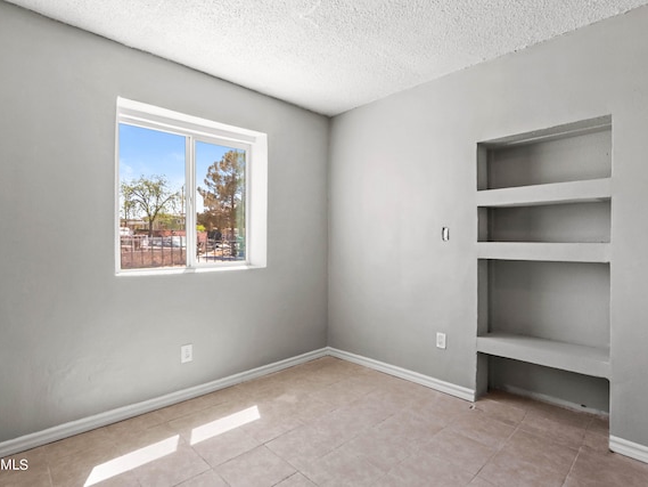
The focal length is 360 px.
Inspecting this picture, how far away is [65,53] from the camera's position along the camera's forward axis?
207 cm

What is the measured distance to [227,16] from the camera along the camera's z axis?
201 centimetres

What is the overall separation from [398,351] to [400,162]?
1600 millimetres

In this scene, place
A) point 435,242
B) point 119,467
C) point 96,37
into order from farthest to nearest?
point 435,242 > point 96,37 > point 119,467

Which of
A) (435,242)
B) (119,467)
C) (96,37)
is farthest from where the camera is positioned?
(435,242)

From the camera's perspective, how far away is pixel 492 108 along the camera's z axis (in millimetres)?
2561

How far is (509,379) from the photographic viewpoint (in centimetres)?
279

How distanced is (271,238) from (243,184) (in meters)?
0.55

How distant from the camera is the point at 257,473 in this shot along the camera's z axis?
69.9 inches

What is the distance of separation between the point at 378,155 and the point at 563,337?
196cm

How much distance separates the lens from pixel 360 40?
2.27 m

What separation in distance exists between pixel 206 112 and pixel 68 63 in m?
0.88

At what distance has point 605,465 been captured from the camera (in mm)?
1892

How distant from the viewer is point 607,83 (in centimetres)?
211

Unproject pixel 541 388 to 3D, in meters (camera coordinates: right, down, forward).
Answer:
(1.55, 1.03, 2.64)

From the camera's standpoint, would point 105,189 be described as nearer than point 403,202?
Yes

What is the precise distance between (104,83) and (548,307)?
3.30m

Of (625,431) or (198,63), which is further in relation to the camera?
(198,63)

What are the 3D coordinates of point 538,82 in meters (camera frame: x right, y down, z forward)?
(1.36, -1.03, 2.36)

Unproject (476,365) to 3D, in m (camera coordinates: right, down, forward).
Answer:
(1.09, 0.87, 2.64)

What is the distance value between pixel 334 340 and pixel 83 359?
218 centimetres

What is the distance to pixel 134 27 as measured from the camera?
2107 millimetres

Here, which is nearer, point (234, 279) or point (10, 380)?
point (10, 380)
